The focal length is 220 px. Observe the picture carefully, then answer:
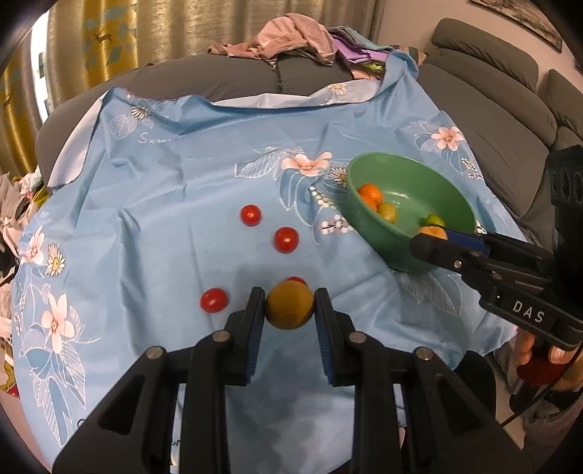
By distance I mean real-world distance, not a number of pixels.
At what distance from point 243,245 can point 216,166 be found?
164mm

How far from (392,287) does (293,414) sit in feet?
0.534

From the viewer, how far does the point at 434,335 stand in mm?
198

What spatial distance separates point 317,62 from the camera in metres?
0.545

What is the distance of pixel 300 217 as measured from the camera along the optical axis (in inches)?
12.50

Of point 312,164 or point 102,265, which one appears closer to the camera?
point 102,265

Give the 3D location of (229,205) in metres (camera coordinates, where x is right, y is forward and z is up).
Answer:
(-0.093, 0.320, 0.049)

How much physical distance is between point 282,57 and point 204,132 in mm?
348

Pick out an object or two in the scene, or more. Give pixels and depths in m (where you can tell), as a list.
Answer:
- grey sofa [510, 120]
- brownish-yellow round fruit [289, 306]: 0.105 m
- blue floral cloth [182, 204]: 0.306 m

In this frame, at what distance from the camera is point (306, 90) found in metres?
0.564

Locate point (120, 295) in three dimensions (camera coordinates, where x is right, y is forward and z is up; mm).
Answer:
(-184, 181, -62)

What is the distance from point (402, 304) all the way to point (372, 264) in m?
0.063

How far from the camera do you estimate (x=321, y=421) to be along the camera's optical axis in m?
0.148

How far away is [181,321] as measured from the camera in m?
0.205

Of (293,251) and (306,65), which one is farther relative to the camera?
(306,65)

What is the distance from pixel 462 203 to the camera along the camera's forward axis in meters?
0.270

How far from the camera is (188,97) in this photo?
411 millimetres

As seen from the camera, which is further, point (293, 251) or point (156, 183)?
point (156, 183)
